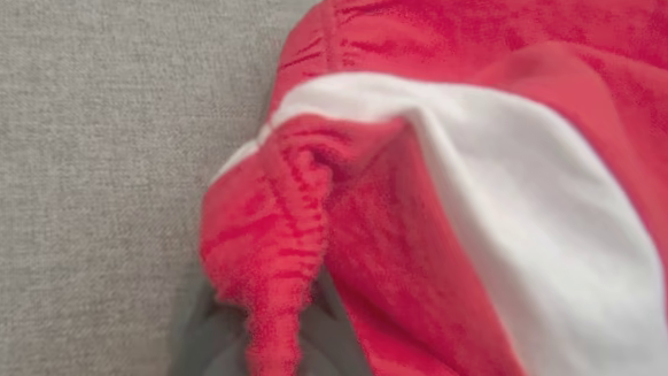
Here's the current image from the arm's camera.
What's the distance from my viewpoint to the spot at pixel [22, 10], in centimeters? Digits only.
14.6

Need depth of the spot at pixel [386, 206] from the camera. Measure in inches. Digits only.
4.0

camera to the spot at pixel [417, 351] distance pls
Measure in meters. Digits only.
0.107

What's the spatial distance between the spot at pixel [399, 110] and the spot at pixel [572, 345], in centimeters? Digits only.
4.7

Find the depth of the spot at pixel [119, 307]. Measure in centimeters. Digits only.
12.0

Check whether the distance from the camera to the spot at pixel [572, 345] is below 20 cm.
Yes.

